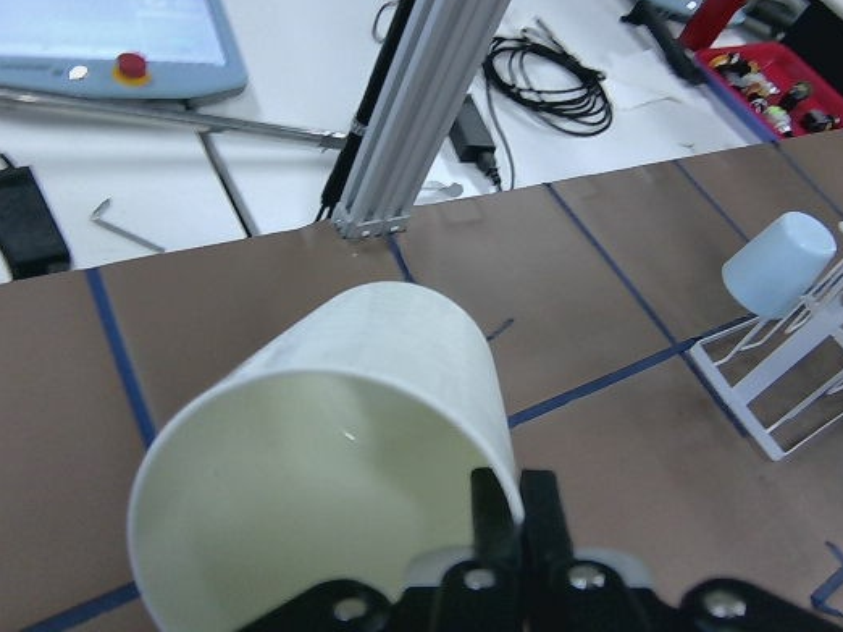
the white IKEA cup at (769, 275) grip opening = 6 cm
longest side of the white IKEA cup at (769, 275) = 10 cm
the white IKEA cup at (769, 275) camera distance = 69 cm
